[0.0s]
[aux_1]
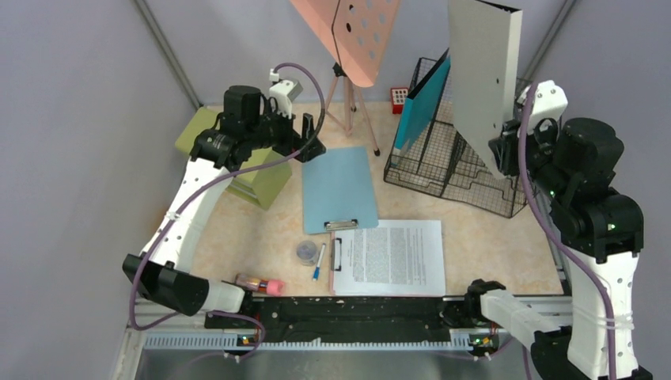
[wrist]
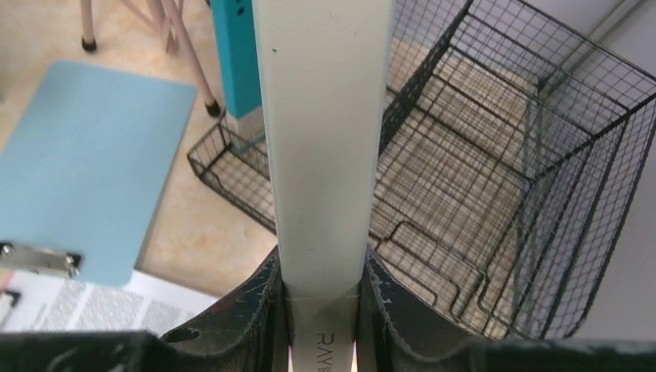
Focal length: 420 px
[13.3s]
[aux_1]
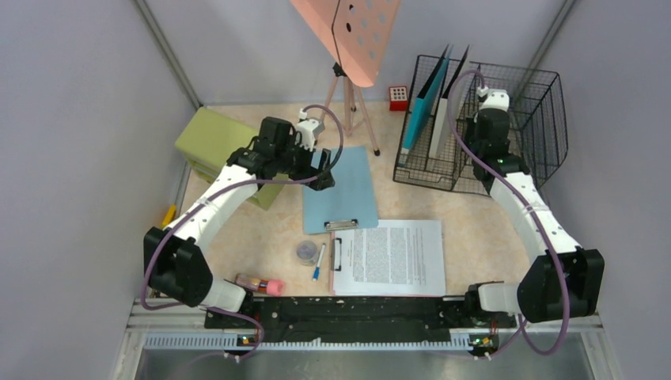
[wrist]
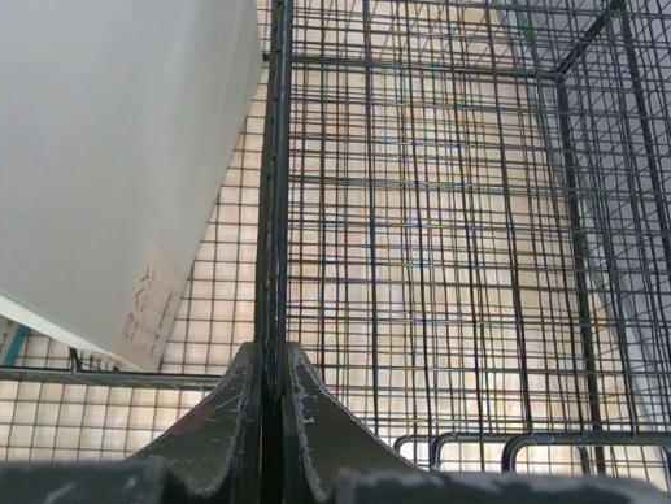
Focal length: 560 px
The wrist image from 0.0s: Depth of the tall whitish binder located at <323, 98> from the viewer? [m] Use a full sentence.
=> Looking through the camera, the tall whitish binder located at <323, 98> is about 0.074 m away.
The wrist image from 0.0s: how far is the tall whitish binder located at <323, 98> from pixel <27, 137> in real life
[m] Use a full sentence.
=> The segment joining pixel <27, 137> and the tall whitish binder located at <323, 98> has a length of 0.652 m.
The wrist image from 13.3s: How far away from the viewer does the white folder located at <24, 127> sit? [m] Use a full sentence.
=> Judging by eye, the white folder located at <24, 127> is 0.157 m from the camera.
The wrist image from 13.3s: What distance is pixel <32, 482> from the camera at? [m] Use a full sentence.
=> The z-distance from the camera to pixel <32, 482> is 0.031 m.
